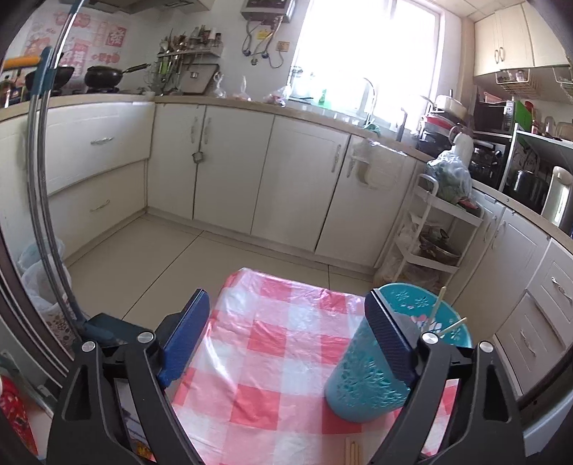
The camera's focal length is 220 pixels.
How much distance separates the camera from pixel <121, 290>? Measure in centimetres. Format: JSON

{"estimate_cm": 76.2}

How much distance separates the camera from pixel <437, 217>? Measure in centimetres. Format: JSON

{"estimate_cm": 109.1}

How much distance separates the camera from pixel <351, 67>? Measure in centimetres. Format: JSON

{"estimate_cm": 133.6}

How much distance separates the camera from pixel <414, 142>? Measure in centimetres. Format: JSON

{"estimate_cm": 149.0}

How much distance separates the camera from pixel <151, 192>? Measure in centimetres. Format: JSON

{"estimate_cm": 124.6}

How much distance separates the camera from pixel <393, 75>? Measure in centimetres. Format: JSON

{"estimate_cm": 130.4}

